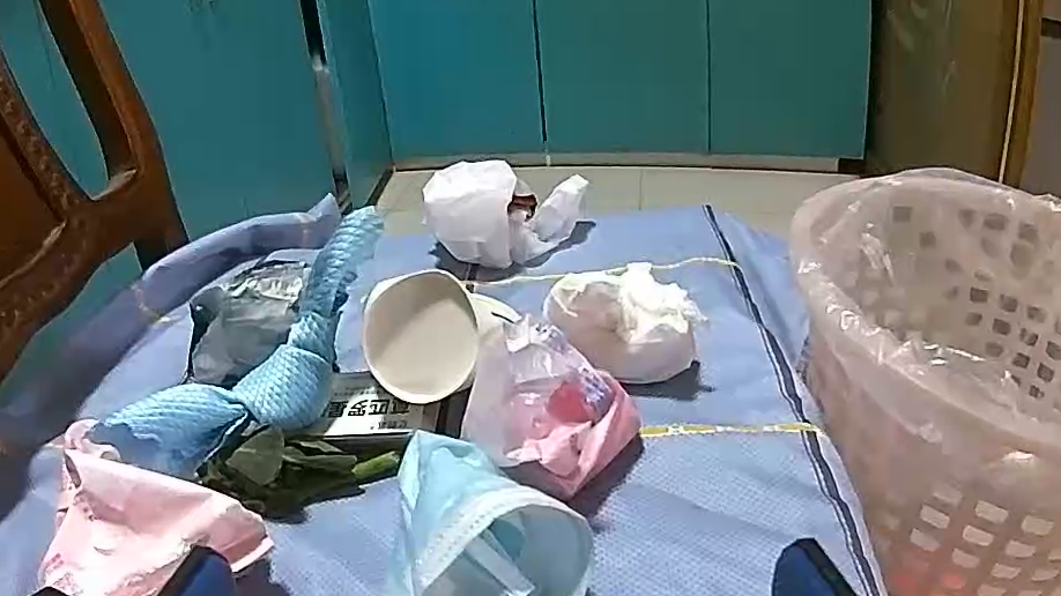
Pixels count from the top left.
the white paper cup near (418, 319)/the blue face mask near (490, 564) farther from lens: white paper cup
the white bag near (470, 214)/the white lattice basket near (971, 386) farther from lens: white bag
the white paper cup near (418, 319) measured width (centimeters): 4.7
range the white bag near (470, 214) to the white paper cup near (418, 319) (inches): 5.9
